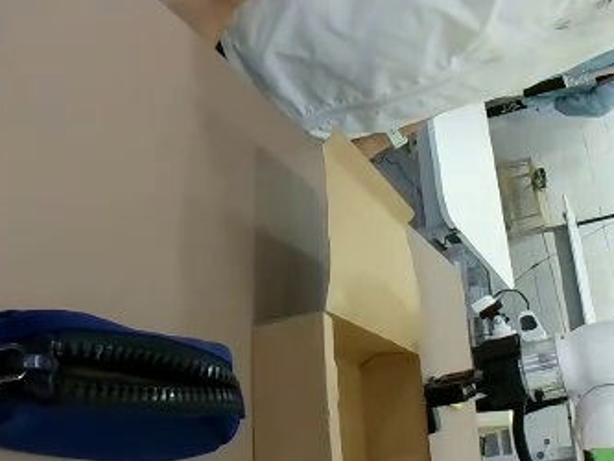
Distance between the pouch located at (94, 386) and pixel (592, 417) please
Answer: 25.3 inches
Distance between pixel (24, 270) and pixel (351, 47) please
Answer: 19.7 inches
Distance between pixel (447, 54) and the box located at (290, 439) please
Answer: 18.6 inches
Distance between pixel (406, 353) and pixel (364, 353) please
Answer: 2.2 inches
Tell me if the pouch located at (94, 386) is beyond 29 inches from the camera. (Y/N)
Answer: N
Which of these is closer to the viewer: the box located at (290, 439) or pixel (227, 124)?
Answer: The box located at (290, 439)
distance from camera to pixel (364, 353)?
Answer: 31.2 inches
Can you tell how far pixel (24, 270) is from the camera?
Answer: 17.0 inches
